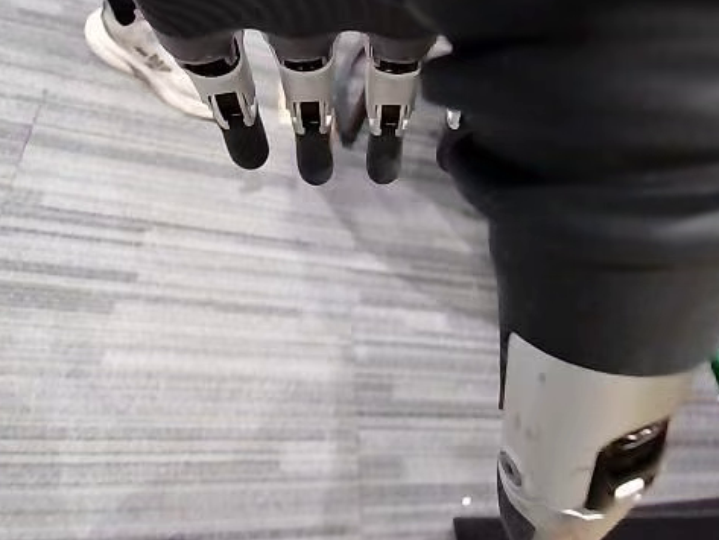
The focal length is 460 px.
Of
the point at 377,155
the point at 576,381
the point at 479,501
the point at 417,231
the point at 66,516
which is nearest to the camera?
the point at 576,381

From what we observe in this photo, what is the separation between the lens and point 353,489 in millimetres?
556

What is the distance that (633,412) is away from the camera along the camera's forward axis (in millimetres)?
71

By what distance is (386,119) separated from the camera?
17.0 centimetres

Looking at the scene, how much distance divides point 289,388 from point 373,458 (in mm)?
140

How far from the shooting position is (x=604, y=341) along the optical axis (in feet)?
0.214

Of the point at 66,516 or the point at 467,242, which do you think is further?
the point at 467,242

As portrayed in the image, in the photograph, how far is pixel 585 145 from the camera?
0.171 feet

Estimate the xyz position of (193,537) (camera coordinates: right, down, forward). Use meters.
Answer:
(-0.179, 0.290, 0.489)

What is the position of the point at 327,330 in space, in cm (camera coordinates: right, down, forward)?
(-4.5, 8.7, 64.8)

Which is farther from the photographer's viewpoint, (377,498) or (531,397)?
(377,498)

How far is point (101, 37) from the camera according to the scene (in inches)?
29.74

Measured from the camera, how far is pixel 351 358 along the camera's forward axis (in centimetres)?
63.7

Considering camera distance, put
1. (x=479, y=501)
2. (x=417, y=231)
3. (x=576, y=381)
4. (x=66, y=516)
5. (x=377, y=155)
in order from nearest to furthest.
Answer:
1. (x=576, y=381)
2. (x=377, y=155)
3. (x=66, y=516)
4. (x=479, y=501)
5. (x=417, y=231)

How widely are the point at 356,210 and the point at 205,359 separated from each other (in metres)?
0.339

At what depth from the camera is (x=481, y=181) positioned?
66mm

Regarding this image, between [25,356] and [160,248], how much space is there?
0.200 meters

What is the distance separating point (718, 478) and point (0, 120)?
4.076 feet

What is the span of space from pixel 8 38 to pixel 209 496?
2.427ft

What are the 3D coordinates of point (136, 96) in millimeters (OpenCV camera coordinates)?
(-352, -272, 743)

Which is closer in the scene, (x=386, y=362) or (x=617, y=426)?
(x=617, y=426)

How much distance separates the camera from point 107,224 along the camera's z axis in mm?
629

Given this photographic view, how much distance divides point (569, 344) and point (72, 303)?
0.630 meters
